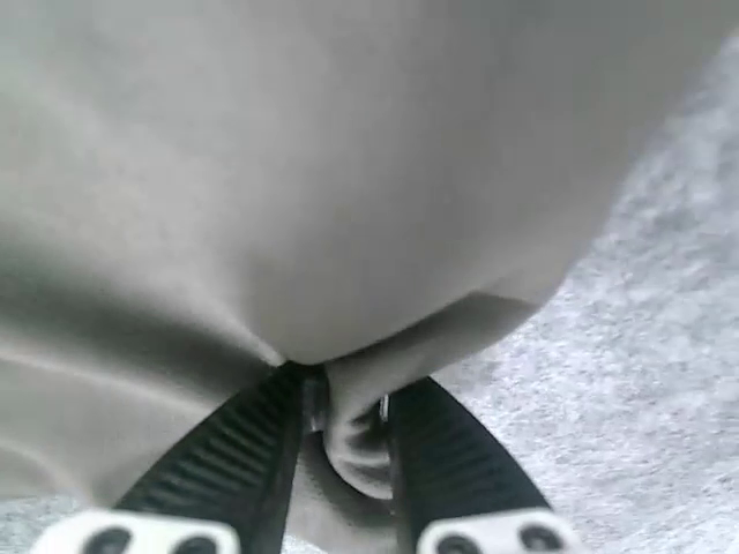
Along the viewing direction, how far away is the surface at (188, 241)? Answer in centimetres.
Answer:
10.2 centimetres
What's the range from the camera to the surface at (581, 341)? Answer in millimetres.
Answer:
130 millimetres
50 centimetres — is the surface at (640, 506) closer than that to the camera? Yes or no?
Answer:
yes
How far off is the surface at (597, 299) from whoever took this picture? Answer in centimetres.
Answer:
12.0 centimetres
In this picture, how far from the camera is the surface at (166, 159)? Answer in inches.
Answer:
3.6 inches
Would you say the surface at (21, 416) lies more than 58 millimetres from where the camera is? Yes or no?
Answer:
yes
